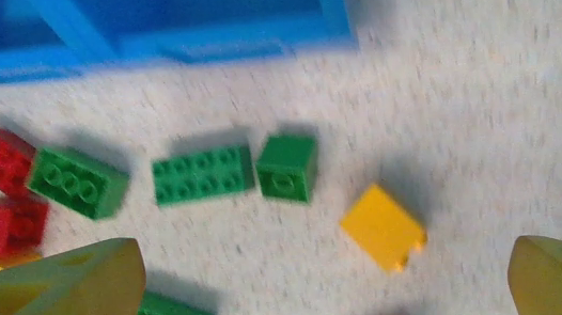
| the small yellow cube at pixel (x=379, y=226) width across | 38 mm. |
| which farther the small yellow cube at pixel (x=379, y=226) vs the glossy green brick at pixel (x=221, y=171) | The glossy green brick. |
| the green lego at pixel (x=66, y=176) measured width | 36 mm. |
| the green lego at pixel (x=66, y=176) depth estimate | 290 mm. |
| the green lego at pixel (x=66, y=176) length | 70 mm. |
| the glossy green brick at pixel (x=221, y=171)–the small yellow cube at pixel (x=379, y=226) distance | 105 mm. |
